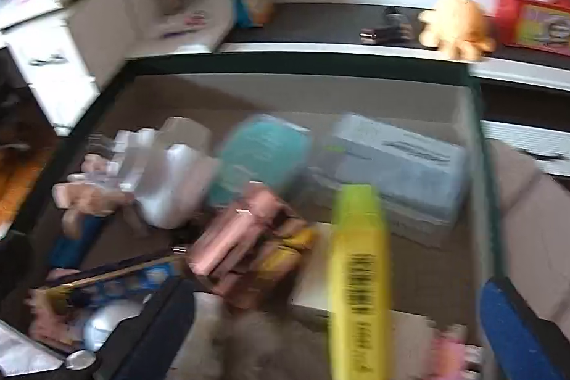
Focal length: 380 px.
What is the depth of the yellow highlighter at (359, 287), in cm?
16.9
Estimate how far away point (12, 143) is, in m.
1.331
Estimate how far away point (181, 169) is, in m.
0.185
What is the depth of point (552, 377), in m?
0.062
